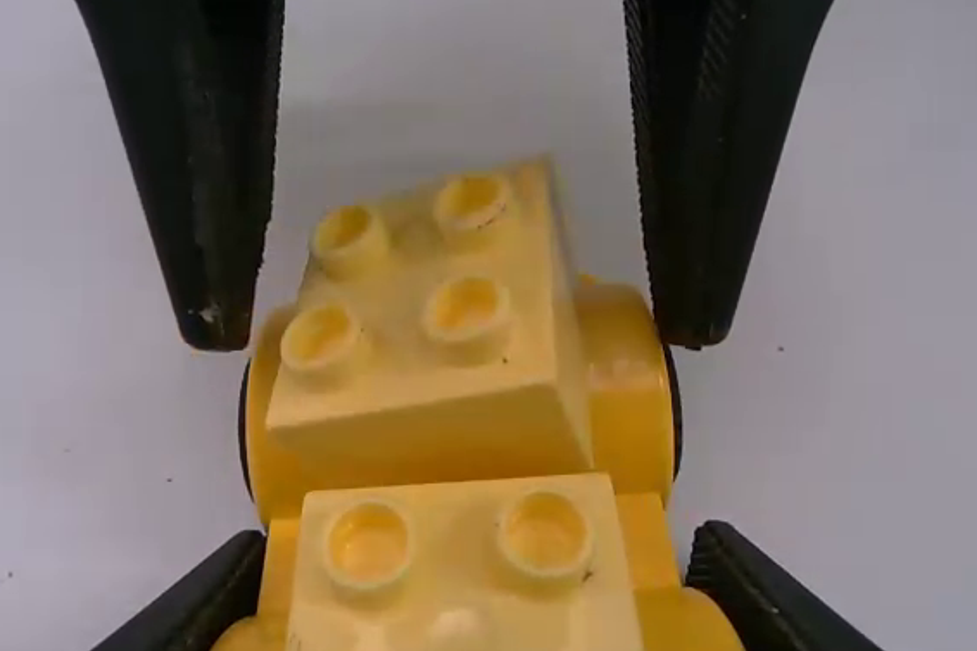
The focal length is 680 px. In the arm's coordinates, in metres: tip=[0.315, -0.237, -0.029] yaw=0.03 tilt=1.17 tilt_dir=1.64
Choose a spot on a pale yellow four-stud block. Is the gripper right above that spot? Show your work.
Pale yellow four-stud block: at (456, 594)
Spot straight below the gripper: (482, 567)
Error right in the picture ≈ 0.002 m
Error up in the picture ≈ -0.015 m
Picture right, in the arm's axes = (cos(yaw), sin(yaw)) = (cos(0.03), sin(0.03)) = (1.000, 0.030)
Picture up, in the arm's axes = (-sin(yaw), cos(yaw)) = (-0.030, 1.000)
Move = error right * picture right + error up * picture up = 0.002 * (1.000, 0.030) + (-0.015) * (-0.030, 1.000) = (0.002, -0.015) m
Goal = tip + move = (0.315, -0.237) + (0.002, -0.015) = (0.317, -0.252) m
Distance to move = sqrt(0.002^2 + (-0.015)^2) = 0.015 m
Lined up (within 0.02 m)? 0.015 < 0.02, so yes
